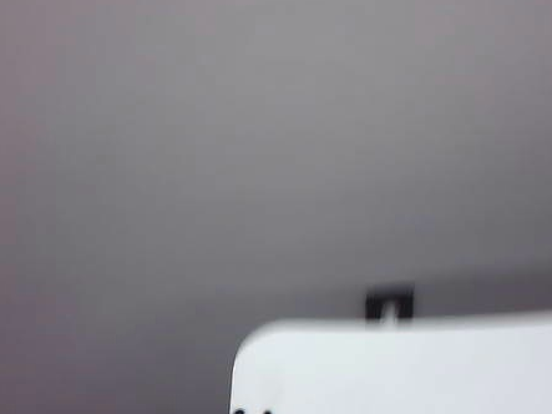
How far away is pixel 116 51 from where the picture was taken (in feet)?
2.471

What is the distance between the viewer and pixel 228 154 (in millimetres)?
840

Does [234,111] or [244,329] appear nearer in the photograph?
[234,111]

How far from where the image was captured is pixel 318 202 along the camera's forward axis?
0.889 m

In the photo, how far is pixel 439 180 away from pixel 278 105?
278mm

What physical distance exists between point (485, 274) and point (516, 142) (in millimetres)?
263

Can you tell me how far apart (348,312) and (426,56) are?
0.491 metres

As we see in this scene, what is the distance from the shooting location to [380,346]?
0.544m

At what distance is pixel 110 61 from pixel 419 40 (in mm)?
409

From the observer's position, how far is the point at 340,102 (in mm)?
791

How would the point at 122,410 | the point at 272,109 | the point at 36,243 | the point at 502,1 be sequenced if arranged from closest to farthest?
the point at 502,1, the point at 272,109, the point at 36,243, the point at 122,410

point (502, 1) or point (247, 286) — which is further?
point (247, 286)

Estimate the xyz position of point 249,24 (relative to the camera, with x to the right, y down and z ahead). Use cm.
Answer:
(-3.3, -23.5, 73.0)

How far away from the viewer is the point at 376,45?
0.743 metres

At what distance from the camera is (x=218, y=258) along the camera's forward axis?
957 millimetres

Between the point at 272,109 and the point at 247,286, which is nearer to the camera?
the point at 272,109

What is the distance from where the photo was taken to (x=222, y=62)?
759 mm

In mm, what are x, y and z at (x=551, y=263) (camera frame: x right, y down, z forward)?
(475, 98, 956)

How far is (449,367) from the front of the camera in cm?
51.4

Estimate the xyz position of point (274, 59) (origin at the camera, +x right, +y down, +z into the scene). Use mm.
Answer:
(-1, -197, 756)

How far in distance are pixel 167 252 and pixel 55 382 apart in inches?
16.18

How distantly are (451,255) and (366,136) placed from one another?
0.919ft

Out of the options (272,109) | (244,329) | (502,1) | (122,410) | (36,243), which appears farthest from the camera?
(122,410)
